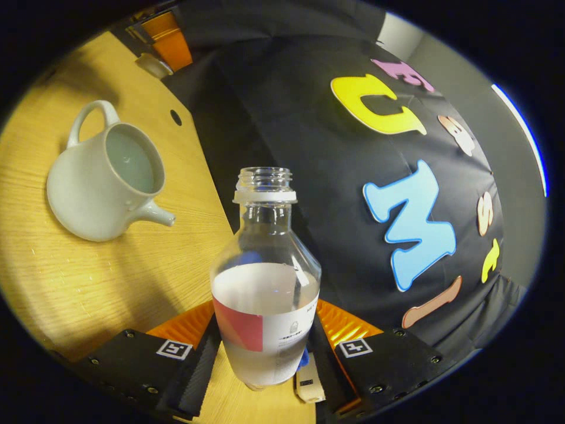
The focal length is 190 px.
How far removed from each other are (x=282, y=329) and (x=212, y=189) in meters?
0.437

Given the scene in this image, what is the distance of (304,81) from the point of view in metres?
0.453

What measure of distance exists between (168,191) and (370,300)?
1.917 ft

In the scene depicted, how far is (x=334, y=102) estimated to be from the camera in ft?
1.480

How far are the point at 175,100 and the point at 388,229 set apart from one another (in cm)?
75.9

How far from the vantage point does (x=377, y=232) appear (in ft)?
1.468

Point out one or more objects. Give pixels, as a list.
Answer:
- clear uncapped plastic water bottle (265, 282)
- pale ceramic teapot (106, 182)
- wooden tabletop (79, 282)

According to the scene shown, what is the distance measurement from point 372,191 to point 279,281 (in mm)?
457

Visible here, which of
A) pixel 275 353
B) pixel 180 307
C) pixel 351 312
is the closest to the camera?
pixel 275 353

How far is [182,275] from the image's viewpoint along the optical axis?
0.688ft

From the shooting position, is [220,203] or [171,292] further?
[220,203]

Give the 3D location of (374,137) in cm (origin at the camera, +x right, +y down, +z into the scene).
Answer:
(27.0, -24.4, 45.6)

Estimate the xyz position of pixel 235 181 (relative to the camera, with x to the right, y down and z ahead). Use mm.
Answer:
(-120, -90, 459)

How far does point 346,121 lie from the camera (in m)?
0.451

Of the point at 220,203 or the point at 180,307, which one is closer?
the point at 180,307

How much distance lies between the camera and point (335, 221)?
1.465ft

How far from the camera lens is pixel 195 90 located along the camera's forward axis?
42.4 cm

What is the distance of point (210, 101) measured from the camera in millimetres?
453
